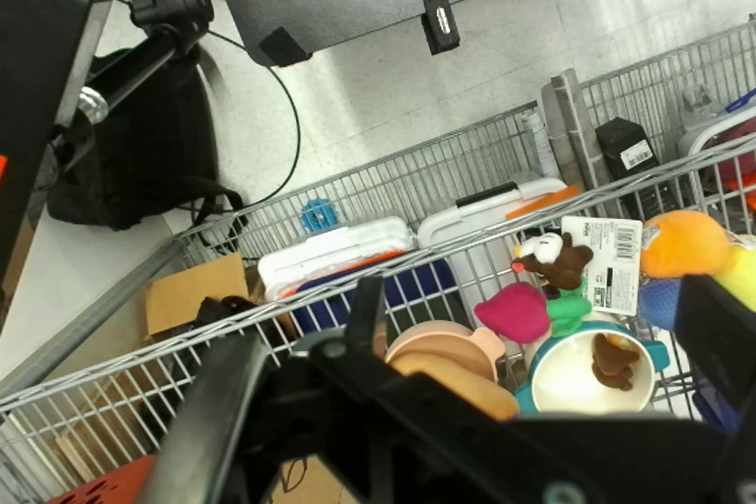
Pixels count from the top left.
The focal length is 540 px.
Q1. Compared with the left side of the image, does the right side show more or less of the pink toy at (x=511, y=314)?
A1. More.

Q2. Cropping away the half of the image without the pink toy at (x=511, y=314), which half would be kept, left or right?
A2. Right.

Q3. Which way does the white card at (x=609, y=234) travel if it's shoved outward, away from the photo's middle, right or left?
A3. Right.

